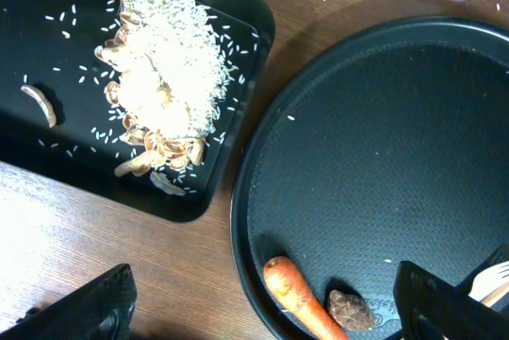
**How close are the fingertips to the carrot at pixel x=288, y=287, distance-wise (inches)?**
Something like 7.7 inches.

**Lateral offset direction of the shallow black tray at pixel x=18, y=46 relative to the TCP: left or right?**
Left, I think.

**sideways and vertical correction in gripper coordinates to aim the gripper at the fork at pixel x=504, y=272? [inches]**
Aligning the claw with the fork at pixel x=504, y=272 in the gripper's own frame takes 9.9 inches to the right and 6.6 inches down.

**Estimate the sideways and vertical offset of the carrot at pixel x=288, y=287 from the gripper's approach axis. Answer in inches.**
The alignment correction needed for the carrot at pixel x=288, y=287 in the end effector's frame is 0.8 inches to the right and 5.6 inches down.

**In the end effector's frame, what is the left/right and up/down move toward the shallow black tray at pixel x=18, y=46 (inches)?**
Move the gripper 8.2 inches to the left and 2.1 inches up.

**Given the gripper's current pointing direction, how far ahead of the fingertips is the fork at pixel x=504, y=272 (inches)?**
6.8 inches or so.

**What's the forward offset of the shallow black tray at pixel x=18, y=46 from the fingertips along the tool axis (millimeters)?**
About 203 millimeters along the axis.

